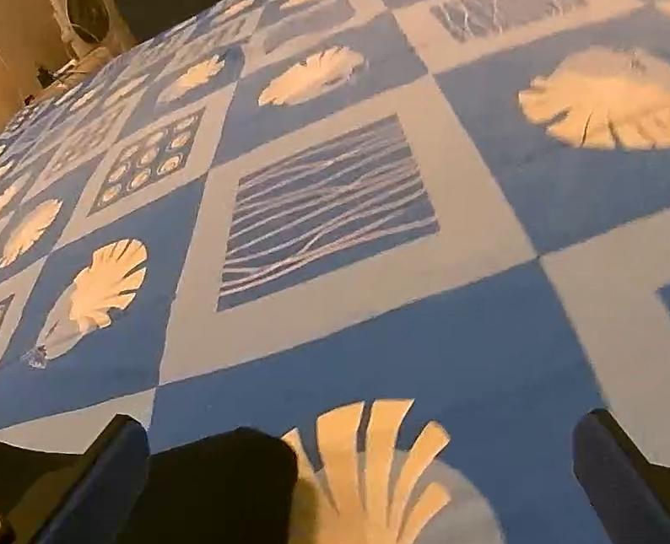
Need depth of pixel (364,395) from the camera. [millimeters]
227

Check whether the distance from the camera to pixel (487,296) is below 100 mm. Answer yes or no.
no

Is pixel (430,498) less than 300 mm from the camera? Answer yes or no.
yes

